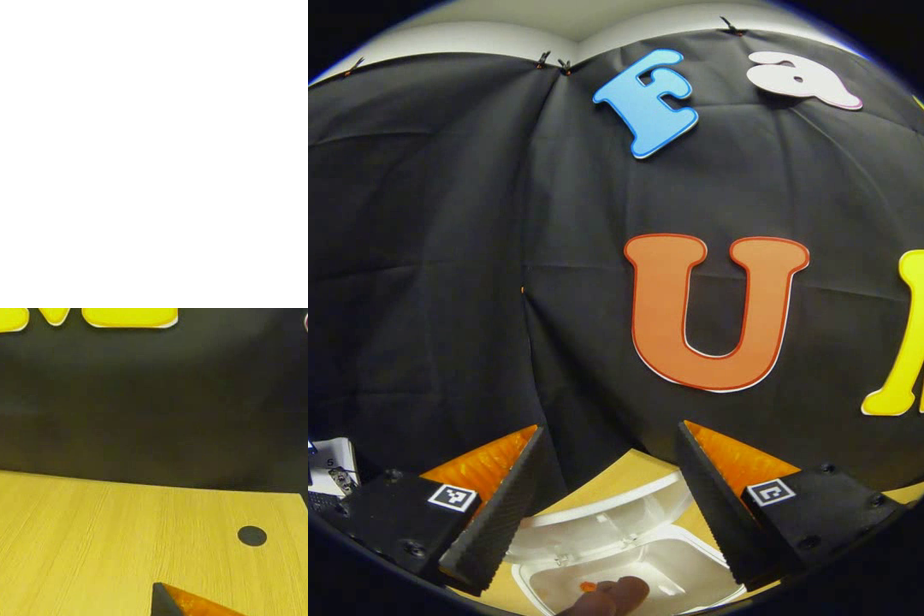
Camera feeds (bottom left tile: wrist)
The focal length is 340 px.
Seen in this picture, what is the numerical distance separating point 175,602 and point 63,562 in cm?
40.8

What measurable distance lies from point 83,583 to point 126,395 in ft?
1.175

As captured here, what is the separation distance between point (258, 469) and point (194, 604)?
0.562 m

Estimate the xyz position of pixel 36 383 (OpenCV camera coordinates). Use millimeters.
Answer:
(-206, -161, 543)

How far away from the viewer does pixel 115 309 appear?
0.460 metres

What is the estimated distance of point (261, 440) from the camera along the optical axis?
23.89 inches

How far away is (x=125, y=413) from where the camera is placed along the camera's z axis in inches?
22.84

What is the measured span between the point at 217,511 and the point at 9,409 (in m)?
0.470

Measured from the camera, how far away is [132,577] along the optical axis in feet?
1.578

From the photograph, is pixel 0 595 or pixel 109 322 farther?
pixel 109 322

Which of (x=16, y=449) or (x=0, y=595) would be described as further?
(x=16, y=449)

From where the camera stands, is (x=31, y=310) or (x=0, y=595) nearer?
(x=0, y=595)

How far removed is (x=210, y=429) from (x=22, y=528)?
1.309 ft

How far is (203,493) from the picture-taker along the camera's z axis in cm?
70.2

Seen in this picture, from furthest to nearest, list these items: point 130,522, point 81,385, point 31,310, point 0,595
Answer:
point 130,522, point 81,385, point 31,310, point 0,595

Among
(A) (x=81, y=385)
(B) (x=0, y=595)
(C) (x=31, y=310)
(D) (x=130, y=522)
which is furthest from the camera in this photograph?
(D) (x=130, y=522)

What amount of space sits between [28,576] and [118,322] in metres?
0.474

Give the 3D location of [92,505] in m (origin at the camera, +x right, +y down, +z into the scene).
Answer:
(-0.120, 0.098, 0.638)

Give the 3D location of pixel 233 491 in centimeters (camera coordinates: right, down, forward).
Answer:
(18.0, 7.4, 71.5)

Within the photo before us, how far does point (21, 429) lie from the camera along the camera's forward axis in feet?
2.006

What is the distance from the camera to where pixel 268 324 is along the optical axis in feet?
1.526

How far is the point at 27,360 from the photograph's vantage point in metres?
0.515

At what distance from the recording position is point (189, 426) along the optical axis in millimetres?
593
